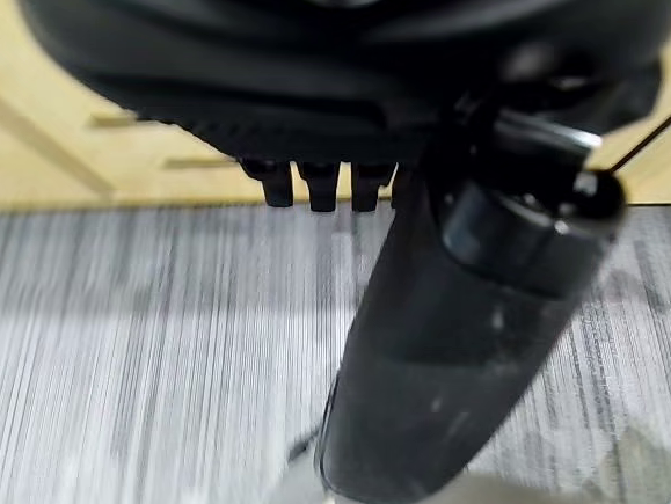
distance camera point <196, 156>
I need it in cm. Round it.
Roughly 50 centimetres from the viewpoint.

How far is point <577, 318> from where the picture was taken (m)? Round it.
The depth is 0.59 metres.

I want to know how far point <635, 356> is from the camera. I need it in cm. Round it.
57 centimetres.

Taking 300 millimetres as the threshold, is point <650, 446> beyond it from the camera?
yep

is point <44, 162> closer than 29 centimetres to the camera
nope

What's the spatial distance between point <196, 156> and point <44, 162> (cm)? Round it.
Close to 22 centimetres.

